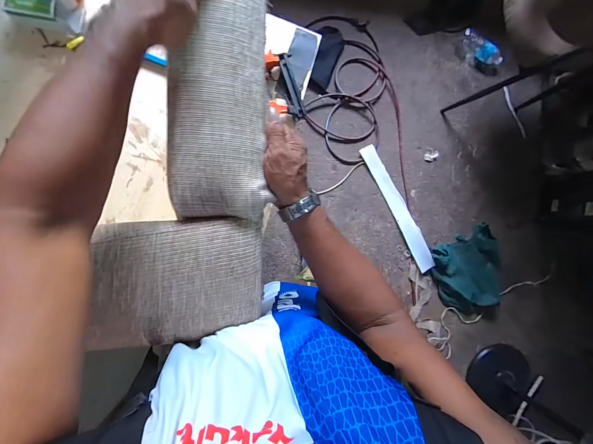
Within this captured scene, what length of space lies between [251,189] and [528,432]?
1.92 meters

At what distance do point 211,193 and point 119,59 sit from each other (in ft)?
0.53

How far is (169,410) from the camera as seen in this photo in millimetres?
204

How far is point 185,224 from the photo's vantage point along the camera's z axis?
362 mm

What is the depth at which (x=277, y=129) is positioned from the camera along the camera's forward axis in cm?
36.1

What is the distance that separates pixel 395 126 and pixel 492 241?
2.451 feet

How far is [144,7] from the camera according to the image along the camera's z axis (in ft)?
0.94

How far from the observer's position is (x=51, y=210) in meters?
0.23

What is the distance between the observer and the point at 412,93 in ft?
4.51

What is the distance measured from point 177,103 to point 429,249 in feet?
4.32

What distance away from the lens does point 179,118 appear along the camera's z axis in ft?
1.12

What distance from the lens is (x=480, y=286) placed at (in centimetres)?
138.0

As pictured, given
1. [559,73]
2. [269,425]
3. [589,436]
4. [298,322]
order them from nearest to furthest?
[269,425] < [298,322] < [589,436] < [559,73]

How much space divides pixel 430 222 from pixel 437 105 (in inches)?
23.41

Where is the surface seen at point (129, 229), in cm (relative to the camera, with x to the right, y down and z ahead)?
(-21.3, 0.9, 35.2)

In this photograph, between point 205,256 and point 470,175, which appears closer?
point 205,256

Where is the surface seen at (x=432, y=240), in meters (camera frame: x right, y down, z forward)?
(0.691, 0.094, 1.406)

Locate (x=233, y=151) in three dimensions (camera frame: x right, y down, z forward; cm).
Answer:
(-8.0, -9.0, 35.1)

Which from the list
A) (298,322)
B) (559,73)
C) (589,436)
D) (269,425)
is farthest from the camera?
(559,73)

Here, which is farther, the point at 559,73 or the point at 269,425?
the point at 559,73

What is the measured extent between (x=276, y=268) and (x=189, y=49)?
1091mm

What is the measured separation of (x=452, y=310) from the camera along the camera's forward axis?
140.2 cm
